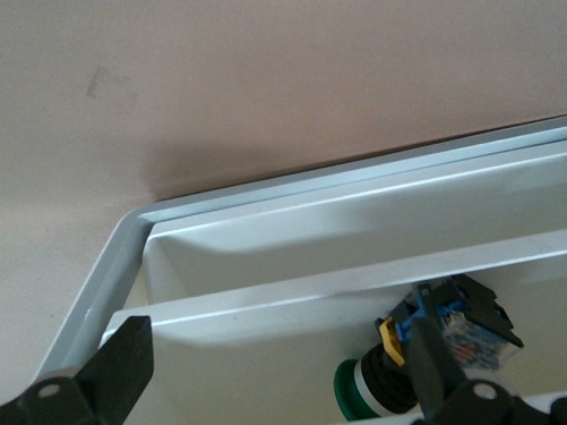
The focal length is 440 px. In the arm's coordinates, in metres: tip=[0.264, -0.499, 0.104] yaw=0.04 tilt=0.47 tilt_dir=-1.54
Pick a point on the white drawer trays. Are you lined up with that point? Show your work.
White drawer trays: pixel (284, 239)
Where the gripper would land: (284, 291)
Error right in the picture ≈ -0.004 m
Error up in the picture ≈ -0.025 m, after correcting for the viewing angle (in raw pixels, the point is above the landing spot)
Picture right, in the arm's axes = (cos(yaw), sin(yaw)) = (cos(0.04), sin(0.04)) = (0.999, 0.040)
Picture up, in the arm's axes = (-sin(yaw), cos(yaw)) = (-0.040, 0.999)
Move = error right · picture right + error up · picture up = -0.004 · (0.999, 0.040) + (-0.025) · (-0.040, 0.999) = (-0.003, -0.025) m
Goal = tip + move = (0.264, -0.499) + (-0.003, -0.025) = (0.261, -0.524) m
Distance to move = √((-0.003)² + (-0.025)²) = 0.025 m
Lined up (within 0.02 m)? 0.025 ≥ 0.02, so no
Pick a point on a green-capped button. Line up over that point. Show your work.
Green-capped button: pixel (368, 385)
Where the gripper would land: (284, 291)
Error right in the picture ≈ 0.036 m
Error up in the picture ≈ -0.036 m
Picture right, in the arm's axes = (cos(yaw), sin(yaw)) = (cos(0.04), sin(0.04)) = (0.999, 0.040)
Picture up, in the arm's axes = (-sin(yaw), cos(yaw)) = (-0.040, 0.999)
Move = error right · picture right + error up · picture up = 0.036 · (0.999, 0.040) + (-0.036) · (-0.040, 0.999) = (0.037, -0.035) m
Goal = tip + move = (0.264, -0.499) + (0.037, -0.035) = (0.301, -0.534) m
Distance to move = √(0.037² + (-0.035)²) = 0.051 m
Lined up before moving (within 0.02 m)? 0.051 ≥ 0.02, so no
